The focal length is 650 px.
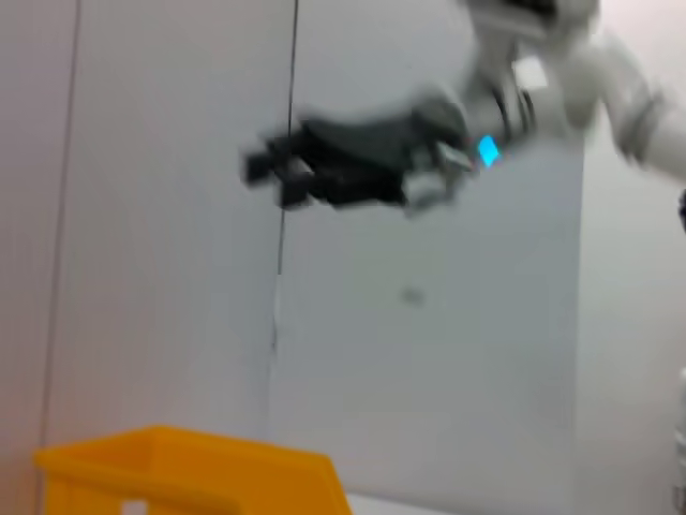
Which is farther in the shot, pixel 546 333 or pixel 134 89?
pixel 546 333

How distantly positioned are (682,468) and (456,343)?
5.793ft

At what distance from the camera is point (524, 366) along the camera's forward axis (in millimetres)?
817

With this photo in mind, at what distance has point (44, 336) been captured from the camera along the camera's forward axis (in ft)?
1.827

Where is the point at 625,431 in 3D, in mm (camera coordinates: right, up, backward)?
(1085, -643, -2473)

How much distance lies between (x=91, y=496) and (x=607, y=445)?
2411 millimetres

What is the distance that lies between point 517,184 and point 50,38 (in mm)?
558

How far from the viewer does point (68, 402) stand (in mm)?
584

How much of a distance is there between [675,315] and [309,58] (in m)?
2.036

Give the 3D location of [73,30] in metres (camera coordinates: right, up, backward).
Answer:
(-0.230, 0.202, -0.578)

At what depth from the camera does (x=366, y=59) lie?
0.931 meters

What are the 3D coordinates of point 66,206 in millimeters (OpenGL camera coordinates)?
(-235, 47, -576)

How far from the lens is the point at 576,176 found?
0.819 meters

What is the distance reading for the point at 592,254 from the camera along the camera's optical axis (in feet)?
8.459

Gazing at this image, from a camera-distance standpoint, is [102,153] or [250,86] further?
[250,86]

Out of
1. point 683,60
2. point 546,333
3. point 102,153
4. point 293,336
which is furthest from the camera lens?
point 683,60

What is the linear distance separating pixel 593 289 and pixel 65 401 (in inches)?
92.08

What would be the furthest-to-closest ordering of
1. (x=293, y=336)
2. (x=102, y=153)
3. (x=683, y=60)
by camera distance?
1. (x=683, y=60)
2. (x=293, y=336)
3. (x=102, y=153)

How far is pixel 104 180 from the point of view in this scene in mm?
619

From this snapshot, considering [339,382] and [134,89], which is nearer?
[134,89]

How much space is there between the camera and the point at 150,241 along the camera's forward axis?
0.683 m

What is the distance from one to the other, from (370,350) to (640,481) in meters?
2.016

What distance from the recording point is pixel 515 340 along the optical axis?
0.823 meters
